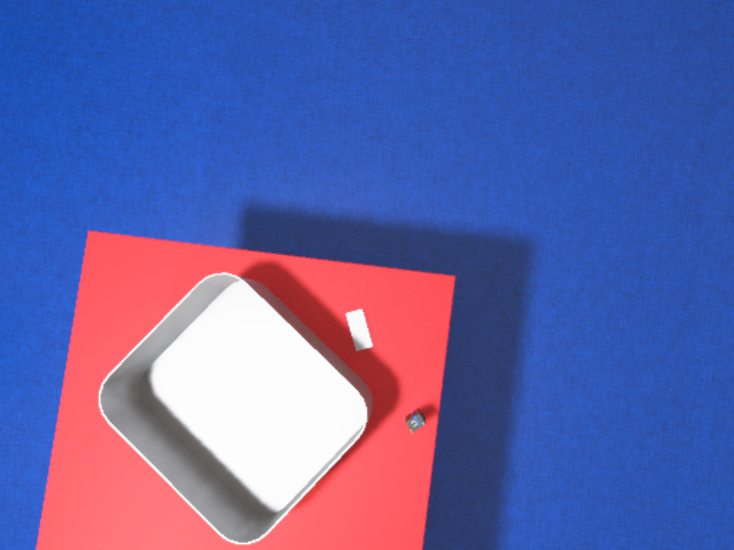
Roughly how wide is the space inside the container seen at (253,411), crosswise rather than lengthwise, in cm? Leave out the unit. 32
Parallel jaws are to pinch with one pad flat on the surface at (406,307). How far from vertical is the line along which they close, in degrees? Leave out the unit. 0
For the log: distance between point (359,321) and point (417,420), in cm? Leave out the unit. 22
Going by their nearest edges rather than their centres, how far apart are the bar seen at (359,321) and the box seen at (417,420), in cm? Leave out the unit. 15
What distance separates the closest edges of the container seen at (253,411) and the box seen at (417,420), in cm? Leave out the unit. 7
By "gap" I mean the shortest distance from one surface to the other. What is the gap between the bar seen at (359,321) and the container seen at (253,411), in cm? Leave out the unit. 3
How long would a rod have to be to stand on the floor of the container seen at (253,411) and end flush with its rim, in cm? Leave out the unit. 14
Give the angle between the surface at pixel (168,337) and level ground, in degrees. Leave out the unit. 89
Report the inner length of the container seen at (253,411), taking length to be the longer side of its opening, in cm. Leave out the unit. 38
